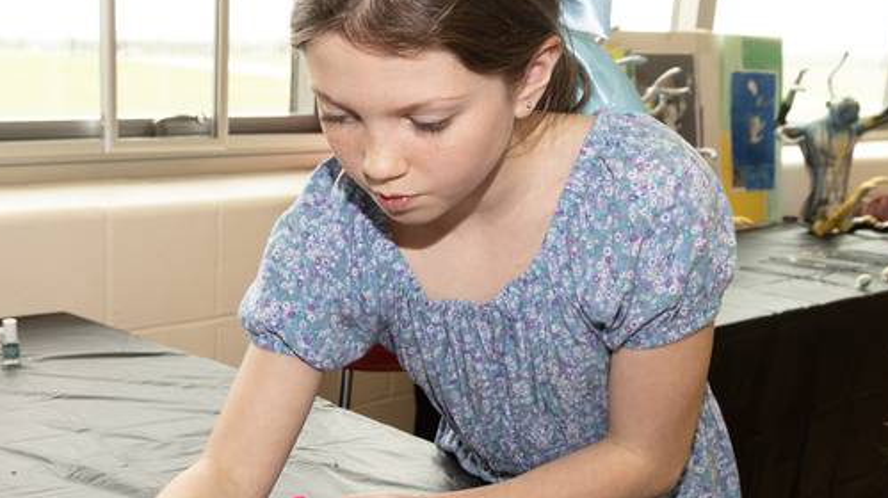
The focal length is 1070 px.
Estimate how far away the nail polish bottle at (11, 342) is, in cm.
137.5
